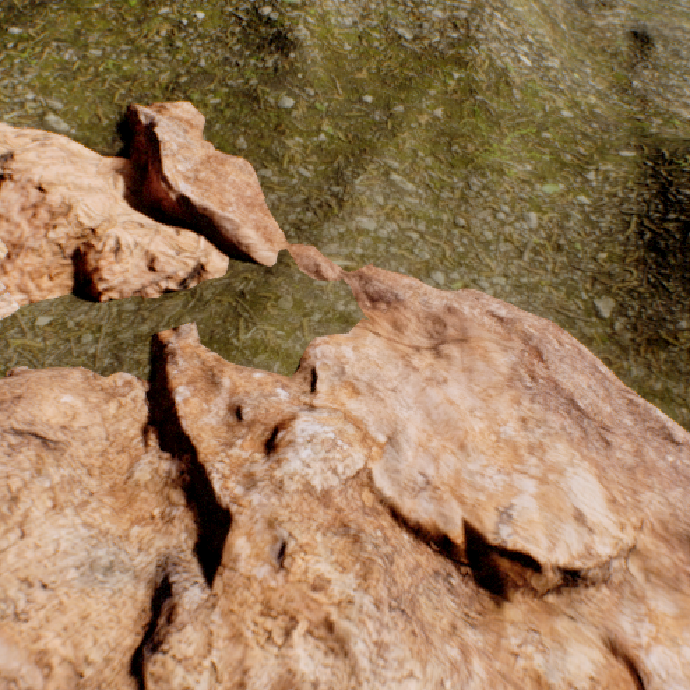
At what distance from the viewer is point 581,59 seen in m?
45.7

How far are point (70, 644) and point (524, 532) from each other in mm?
14505

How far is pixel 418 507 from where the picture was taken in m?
17.5

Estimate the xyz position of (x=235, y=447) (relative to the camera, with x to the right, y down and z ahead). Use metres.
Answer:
(-4.24, 3.93, 17.98)

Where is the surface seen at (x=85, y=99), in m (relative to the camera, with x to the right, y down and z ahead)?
(-19.48, -18.52, 32.82)

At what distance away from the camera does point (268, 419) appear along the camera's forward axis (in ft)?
61.5

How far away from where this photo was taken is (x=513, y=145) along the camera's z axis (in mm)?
33325

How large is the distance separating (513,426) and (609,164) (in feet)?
81.3

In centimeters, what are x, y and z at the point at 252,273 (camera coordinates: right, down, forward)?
(-522, -414, 2520)

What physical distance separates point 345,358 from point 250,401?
5146 mm

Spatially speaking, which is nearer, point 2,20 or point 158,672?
point 158,672

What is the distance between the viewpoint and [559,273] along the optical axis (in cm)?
2768

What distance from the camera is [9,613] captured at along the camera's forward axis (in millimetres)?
13072

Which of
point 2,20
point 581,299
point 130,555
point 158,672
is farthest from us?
point 2,20

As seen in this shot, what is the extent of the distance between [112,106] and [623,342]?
38913mm

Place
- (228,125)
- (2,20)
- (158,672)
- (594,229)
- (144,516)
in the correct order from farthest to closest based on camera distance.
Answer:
(2,20) > (228,125) > (594,229) > (144,516) > (158,672)

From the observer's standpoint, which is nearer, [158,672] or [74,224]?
[158,672]

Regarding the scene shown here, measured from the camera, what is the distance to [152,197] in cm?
2781

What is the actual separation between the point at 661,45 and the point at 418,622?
65.2 metres

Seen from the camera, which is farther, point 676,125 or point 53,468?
point 676,125

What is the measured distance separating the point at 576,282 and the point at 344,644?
23749mm

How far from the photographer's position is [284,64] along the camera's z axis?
115 feet

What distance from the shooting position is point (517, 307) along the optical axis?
26.3 meters
